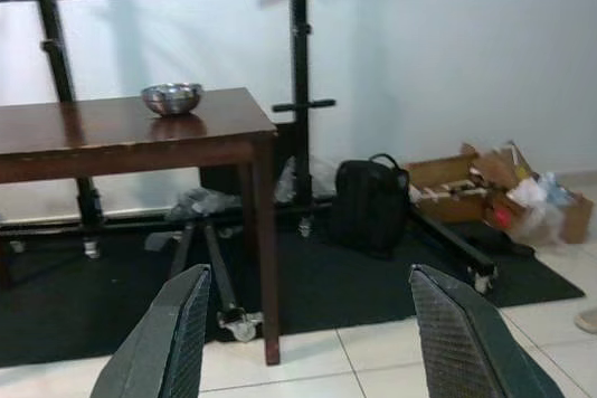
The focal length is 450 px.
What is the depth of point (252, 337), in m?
1.225
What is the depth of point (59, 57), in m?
1.455
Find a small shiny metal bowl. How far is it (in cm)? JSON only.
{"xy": [171, 98], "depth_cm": 105.3}
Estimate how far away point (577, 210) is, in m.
1.543
